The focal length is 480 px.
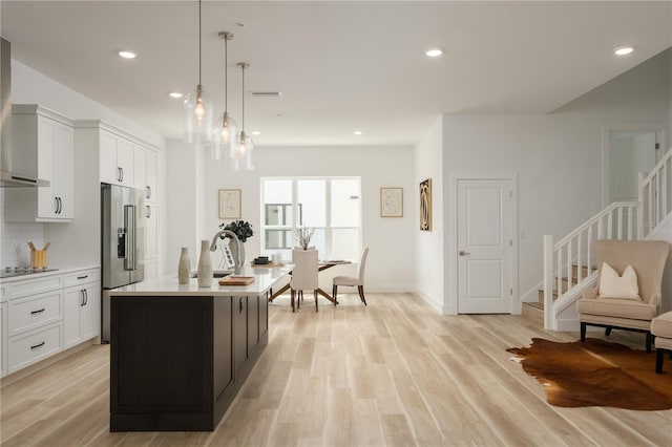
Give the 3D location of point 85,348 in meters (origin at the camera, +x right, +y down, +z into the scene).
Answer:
(-2.58, 1.29, 5.00)

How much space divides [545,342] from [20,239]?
536cm

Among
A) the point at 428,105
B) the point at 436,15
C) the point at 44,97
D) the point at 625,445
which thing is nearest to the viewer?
the point at 625,445

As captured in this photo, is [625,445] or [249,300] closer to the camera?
[625,445]

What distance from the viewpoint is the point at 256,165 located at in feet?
29.7

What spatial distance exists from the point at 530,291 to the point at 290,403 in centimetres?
457

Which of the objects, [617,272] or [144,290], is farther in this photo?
[617,272]

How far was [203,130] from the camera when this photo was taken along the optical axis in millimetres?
3047

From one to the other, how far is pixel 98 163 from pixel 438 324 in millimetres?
4367

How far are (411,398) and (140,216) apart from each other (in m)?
4.05

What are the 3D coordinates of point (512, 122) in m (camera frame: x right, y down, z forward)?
(2.49, -1.43, 6.81)

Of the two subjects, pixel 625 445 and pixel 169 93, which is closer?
pixel 625 445

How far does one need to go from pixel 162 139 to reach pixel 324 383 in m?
5.87

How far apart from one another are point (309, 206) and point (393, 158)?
1831mm

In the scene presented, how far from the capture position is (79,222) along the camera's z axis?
202 inches

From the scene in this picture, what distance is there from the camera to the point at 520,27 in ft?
12.5

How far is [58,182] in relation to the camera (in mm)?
4848

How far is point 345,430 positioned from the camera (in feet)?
9.45

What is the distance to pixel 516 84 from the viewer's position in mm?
5344

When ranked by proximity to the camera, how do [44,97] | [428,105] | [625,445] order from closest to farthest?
[625,445]
[44,97]
[428,105]

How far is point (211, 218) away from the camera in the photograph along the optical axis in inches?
353

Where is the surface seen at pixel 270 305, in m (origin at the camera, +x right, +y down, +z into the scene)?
(-1.06, 1.33, 7.81)

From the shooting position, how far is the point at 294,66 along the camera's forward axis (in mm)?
4664
